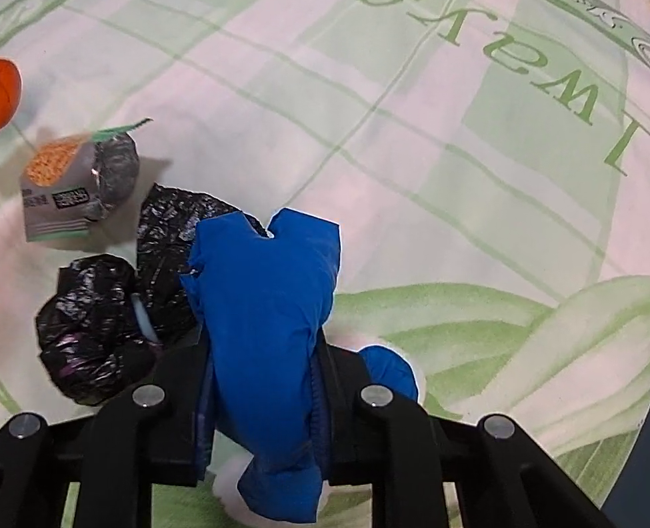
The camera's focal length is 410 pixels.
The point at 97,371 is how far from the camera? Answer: 0.139 metres.
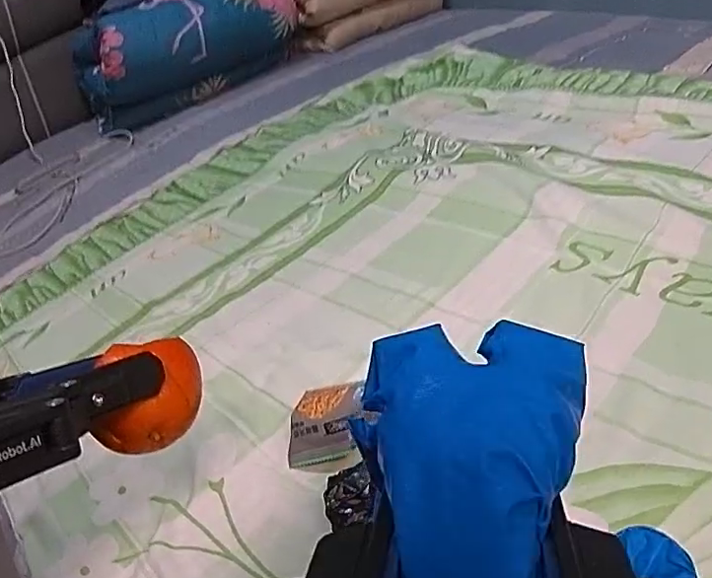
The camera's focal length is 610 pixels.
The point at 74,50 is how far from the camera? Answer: 1.704 metres.
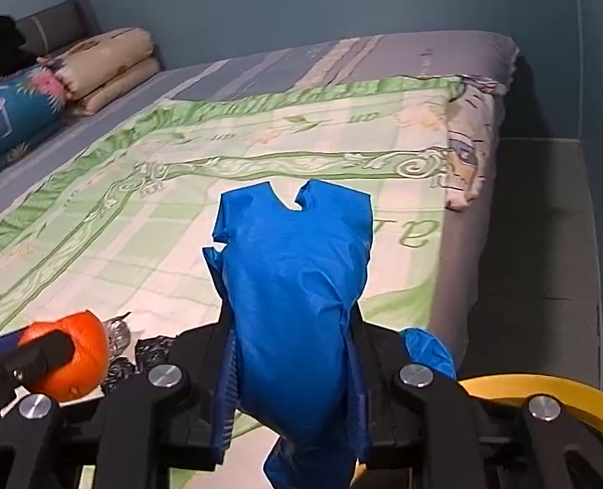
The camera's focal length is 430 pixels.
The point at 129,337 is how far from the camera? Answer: 0.519 metres.
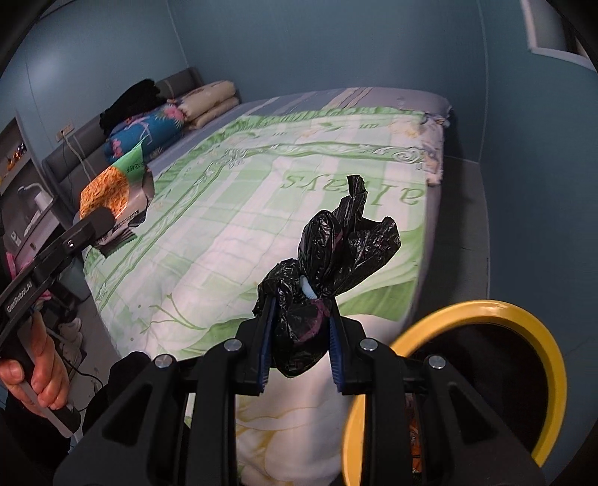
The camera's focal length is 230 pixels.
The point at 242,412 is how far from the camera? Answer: 0.228 metres.
